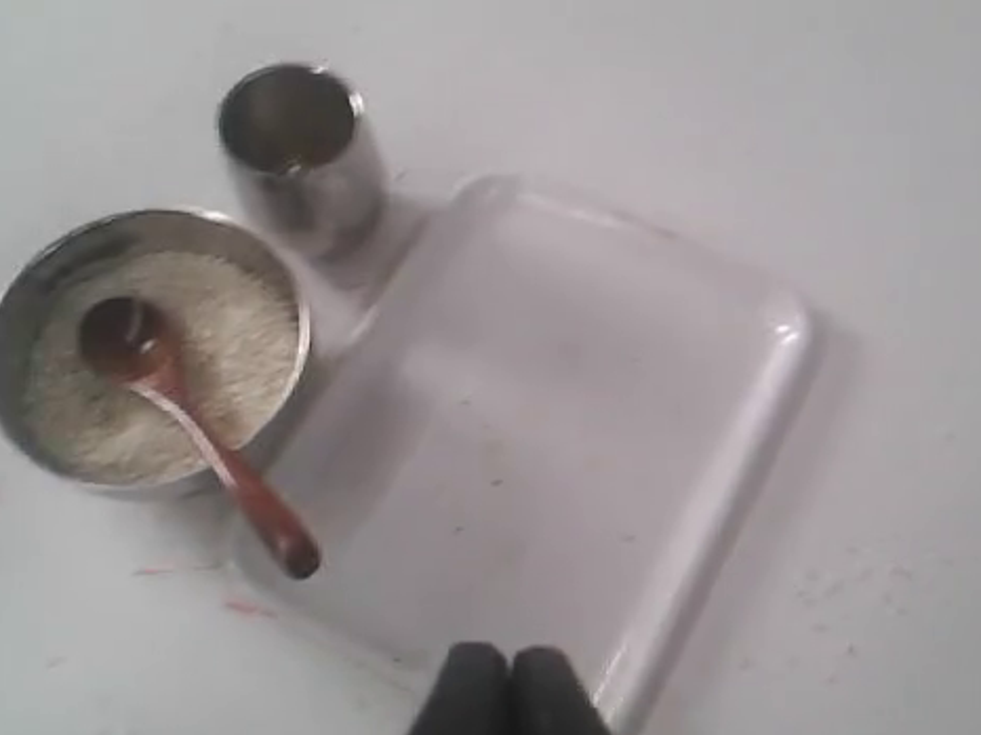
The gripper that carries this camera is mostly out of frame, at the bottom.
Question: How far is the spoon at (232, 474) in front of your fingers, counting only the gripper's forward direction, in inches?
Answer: 11.7 inches

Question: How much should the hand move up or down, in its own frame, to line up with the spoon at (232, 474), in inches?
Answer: down: 3.3 inches

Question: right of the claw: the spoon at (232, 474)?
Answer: nope

